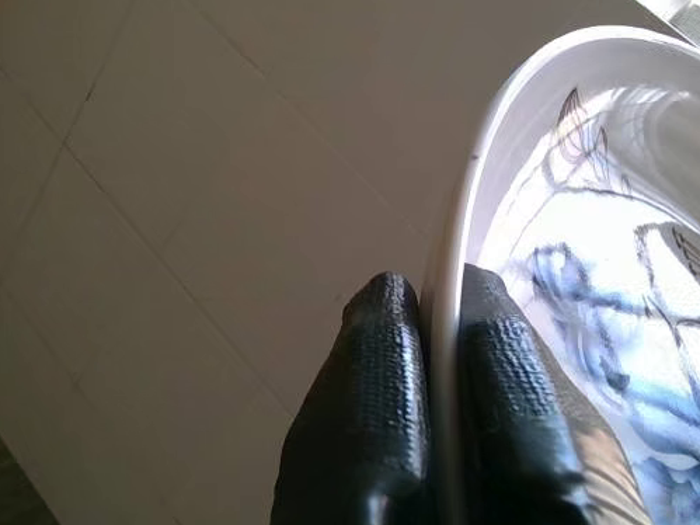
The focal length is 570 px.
How much farther away does the spot at (162, 273) sit than the spot at (542, 72)? No need to be exact. -> approximately 20in
Camera-wise, the spot at (626, 138) or the spot at (357, 27), which is closer? -> the spot at (626, 138)
Camera-to-spot at (35, 472) range? No need to be exact. -> approximately 34in
The spot at (345, 76) vs the spot at (143, 230): is the first one nearer the camera? (yes/no) -> yes
